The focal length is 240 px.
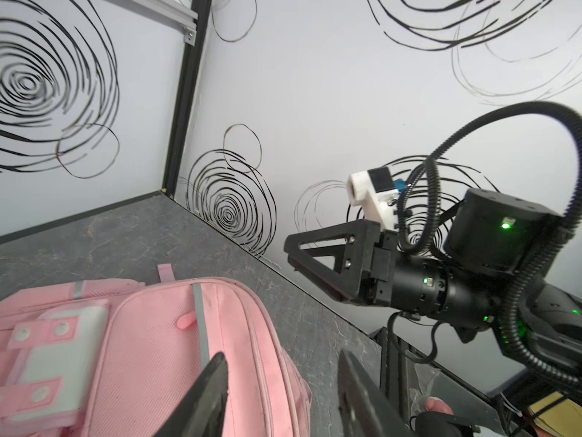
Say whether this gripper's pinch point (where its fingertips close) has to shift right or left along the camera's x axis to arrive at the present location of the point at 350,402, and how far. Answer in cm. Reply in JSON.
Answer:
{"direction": "right", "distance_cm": 2.2}

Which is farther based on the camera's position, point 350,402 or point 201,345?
point 201,345

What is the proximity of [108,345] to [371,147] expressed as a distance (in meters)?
0.528

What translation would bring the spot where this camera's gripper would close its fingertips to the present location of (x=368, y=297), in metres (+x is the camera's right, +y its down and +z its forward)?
(0.075, 0.017, 0.134)

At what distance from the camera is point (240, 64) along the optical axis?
0.582m

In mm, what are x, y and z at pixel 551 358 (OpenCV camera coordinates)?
(197, 99, 188)

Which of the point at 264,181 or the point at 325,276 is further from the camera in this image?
the point at 264,181

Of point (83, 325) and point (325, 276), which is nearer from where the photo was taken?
point (325, 276)

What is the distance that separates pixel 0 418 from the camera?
0.195m

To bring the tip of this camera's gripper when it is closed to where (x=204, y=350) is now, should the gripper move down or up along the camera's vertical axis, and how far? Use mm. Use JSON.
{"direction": "down", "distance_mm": 72}

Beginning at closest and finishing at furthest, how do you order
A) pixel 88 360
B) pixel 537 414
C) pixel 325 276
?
pixel 325 276 < pixel 88 360 < pixel 537 414

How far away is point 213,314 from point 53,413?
15.0cm

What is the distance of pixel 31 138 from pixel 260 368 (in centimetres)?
53.5

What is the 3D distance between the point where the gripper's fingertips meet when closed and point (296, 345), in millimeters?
442

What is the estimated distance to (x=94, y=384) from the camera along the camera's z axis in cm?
22.0

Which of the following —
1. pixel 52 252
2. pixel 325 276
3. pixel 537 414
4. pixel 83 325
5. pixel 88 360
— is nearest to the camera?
pixel 325 276

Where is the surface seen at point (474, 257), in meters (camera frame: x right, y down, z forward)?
(0.157, 0.031, 0.213)

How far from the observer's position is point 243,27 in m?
0.555

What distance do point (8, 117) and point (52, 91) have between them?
0.075m

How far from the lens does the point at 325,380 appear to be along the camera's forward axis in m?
0.457

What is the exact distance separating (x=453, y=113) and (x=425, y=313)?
15.09 inches

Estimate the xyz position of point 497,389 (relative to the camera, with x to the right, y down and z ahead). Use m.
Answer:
(0.487, 0.376, 0.580)

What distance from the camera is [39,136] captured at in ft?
1.392

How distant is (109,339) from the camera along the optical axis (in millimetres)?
250

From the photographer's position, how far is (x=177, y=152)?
70.5cm

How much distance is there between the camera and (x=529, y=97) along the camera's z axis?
415 mm

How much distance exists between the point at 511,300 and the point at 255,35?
623 millimetres
